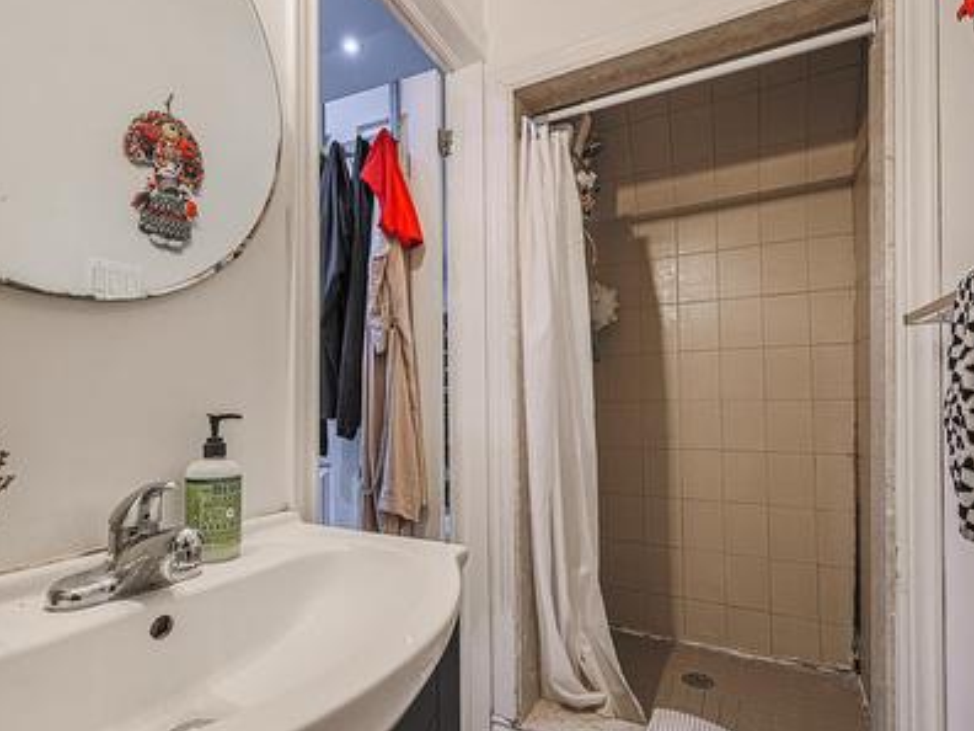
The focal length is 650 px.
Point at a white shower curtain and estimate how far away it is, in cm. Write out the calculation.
Position in the image: (564, 431)
Opposite edges: (539, 126), (584, 707)
Apparent size = √((584 − 539)² + (707 − 126)²) = 583 px
Actual size ≈ 151.2 cm
Distance from the camera = focal length × actual size / apparent size = 650 × 151.2 / 583 = 168.6 cm
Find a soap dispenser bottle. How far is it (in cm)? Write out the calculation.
Position in the image: (217, 495)
Opposite edges: (212, 414), (217, 562)
Apparent size = √((217 − 212)² + (562 − 414)²) = 148 px
Actual size ≈ 20.1 cm
Distance from the camera = focal length × actual size / apparent size = 650 × 20.1 / 148 = 88.3 cm
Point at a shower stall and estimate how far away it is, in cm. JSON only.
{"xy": [741, 409], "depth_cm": 215.2}
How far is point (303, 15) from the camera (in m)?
1.147
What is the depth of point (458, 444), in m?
1.651
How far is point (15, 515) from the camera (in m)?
0.768
